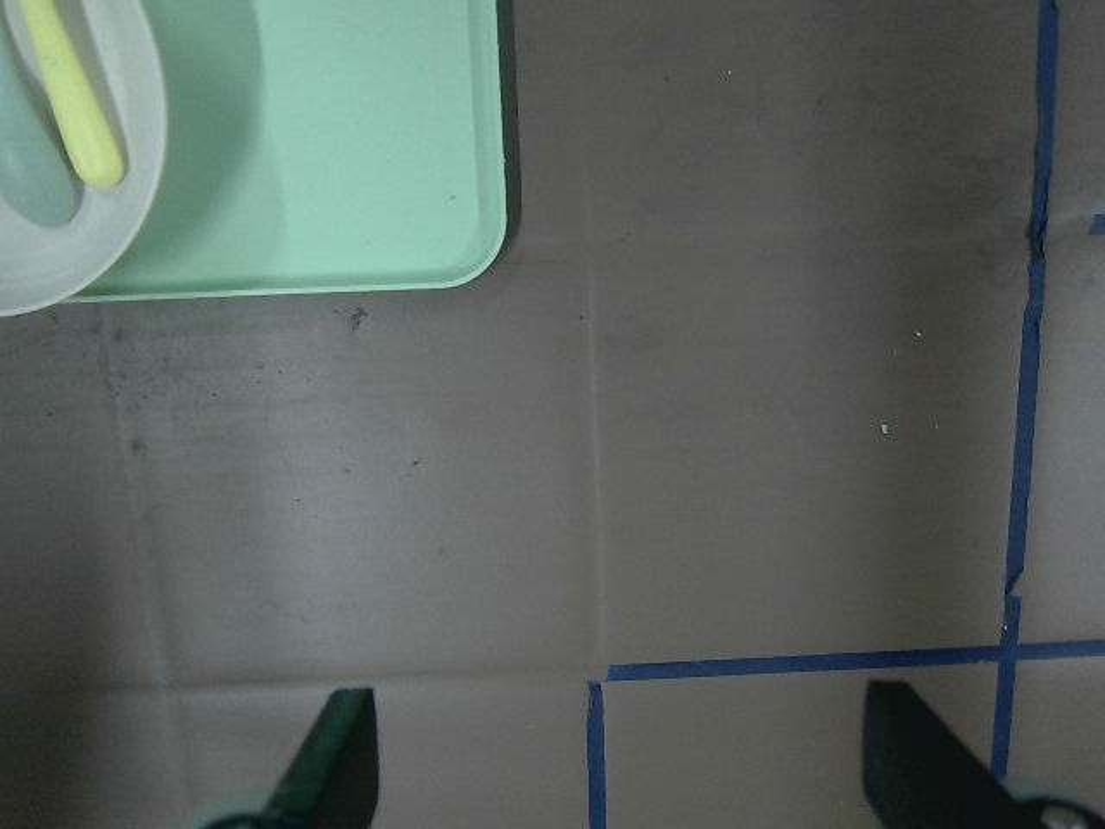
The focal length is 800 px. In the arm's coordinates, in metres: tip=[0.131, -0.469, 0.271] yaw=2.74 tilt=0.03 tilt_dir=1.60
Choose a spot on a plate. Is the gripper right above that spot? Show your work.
Plate: pixel (47, 263)
Where the gripper would land: (576, 457)
Gap right in the image ≈ -0.266 m
Gap up in the image ≈ 0.109 m
Image right, in the arm's axes = (cos(yaw), sin(yaw)) = (cos(2.74), sin(2.74)) = (-0.920, 0.391)
Image up, in the arm's axes = (-sin(yaw), cos(yaw)) = (-0.391, -0.920)
Move = gap right × image right + gap up × image up = -0.266 × (-0.920, 0.391) + 0.109 × (-0.391, -0.920) = (0.202, -0.204) m
New position = tip + move = (0.131, -0.469) + (0.202, -0.204) = (0.333, -0.673) m
Length of the move = √(0.202² + (-0.204)²) = 0.287 m
Lined up (within 0.02 m)? 0.287 ≥ 0.02, so no
